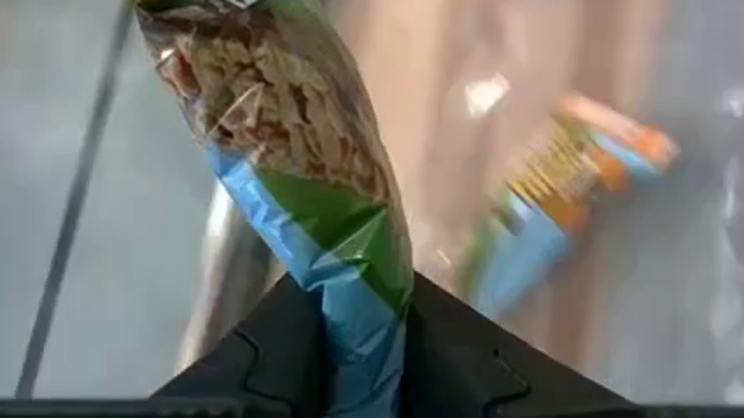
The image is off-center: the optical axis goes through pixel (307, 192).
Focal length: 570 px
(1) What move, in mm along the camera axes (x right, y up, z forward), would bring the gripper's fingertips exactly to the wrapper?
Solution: (-4, -1, -28)
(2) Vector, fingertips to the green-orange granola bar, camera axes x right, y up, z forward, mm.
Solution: (-15, 32, -28)
